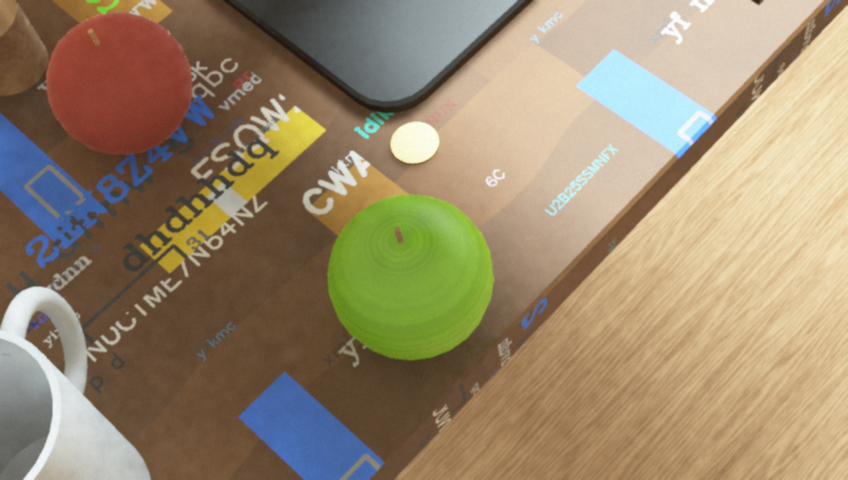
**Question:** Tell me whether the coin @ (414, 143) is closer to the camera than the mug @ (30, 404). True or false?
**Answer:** False

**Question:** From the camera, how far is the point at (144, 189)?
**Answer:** About 638 millimetres

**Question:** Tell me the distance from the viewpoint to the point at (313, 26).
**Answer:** About 662 millimetres

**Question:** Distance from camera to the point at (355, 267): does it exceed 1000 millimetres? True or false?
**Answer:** False

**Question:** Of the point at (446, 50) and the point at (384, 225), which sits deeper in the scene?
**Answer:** The point at (446, 50)

